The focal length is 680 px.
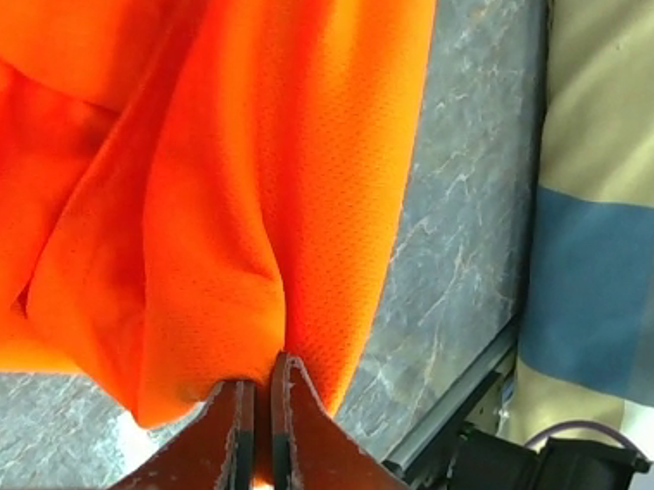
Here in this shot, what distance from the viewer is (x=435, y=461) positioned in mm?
522

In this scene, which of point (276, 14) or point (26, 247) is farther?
point (26, 247)

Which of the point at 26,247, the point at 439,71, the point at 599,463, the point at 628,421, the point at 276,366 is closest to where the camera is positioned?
the point at 276,366

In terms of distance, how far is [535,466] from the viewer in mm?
516

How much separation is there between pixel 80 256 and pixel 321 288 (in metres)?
0.070

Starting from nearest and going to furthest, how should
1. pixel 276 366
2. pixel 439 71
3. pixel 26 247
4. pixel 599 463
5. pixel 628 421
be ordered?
pixel 276 366 → pixel 26 247 → pixel 439 71 → pixel 599 463 → pixel 628 421

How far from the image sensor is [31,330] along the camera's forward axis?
186mm

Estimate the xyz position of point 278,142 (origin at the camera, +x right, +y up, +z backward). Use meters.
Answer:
(-0.010, 0.021, -0.142)

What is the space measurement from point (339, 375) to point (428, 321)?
0.349 metres

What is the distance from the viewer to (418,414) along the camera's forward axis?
502 millimetres

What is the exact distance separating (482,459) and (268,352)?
0.439 m

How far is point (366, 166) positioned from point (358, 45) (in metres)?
0.024

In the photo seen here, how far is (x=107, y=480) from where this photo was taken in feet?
0.828

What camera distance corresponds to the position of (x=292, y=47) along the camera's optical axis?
14.1 cm

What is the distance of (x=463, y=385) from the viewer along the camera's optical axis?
0.567 m

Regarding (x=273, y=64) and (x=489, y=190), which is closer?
(x=273, y=64)

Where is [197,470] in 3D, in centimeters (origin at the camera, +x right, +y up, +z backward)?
(-1.6, -2.8, -8.1)

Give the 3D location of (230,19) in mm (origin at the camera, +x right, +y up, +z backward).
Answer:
(-21, 48, -145)

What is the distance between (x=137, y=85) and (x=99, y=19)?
0.020m

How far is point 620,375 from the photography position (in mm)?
573

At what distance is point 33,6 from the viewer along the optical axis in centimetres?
17.1

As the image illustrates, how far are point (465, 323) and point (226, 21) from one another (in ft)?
1.421

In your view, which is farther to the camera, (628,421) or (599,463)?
(628,421)
